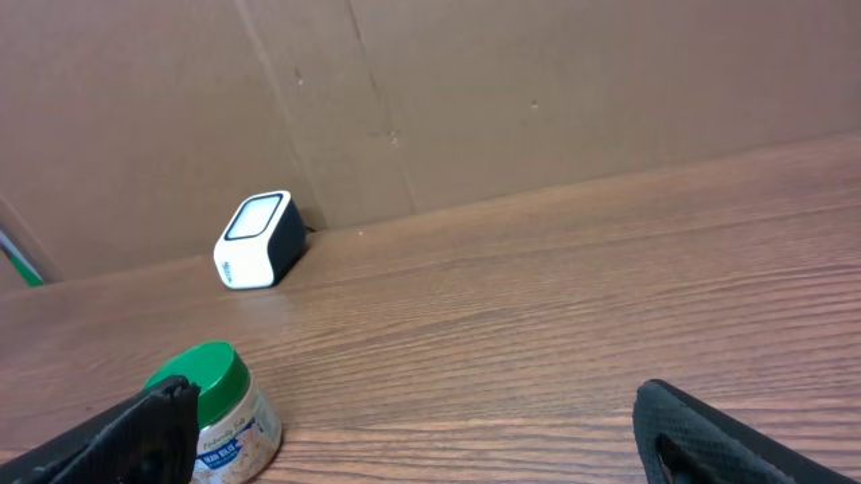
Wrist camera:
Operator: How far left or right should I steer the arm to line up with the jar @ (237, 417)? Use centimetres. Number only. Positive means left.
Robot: +12.7
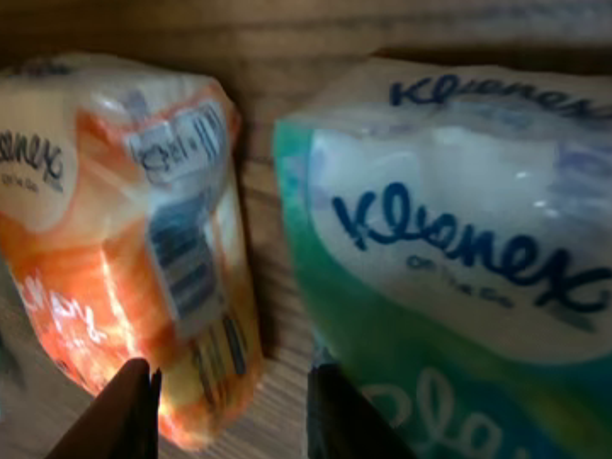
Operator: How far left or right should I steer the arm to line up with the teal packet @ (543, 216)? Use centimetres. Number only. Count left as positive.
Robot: -3.2
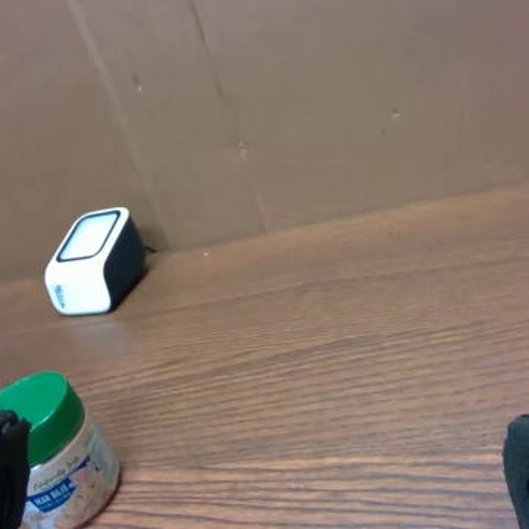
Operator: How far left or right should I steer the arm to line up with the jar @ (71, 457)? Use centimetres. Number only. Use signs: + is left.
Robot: +12.7
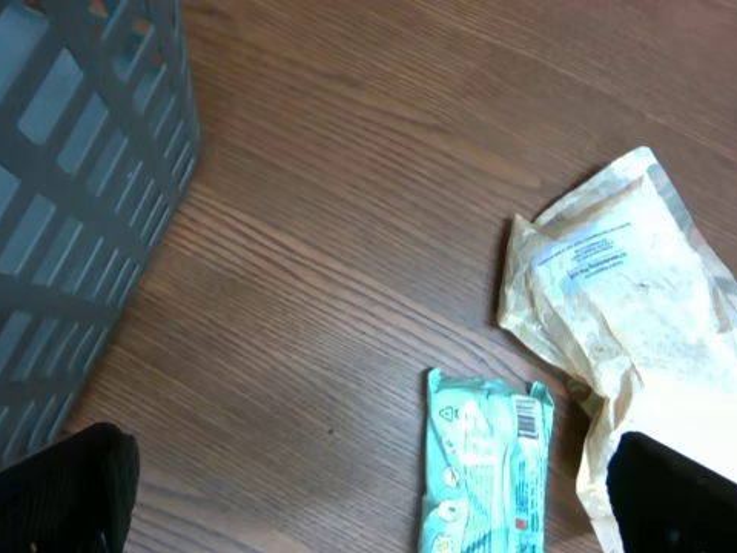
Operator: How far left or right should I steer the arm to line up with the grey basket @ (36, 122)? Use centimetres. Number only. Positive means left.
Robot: +9.2
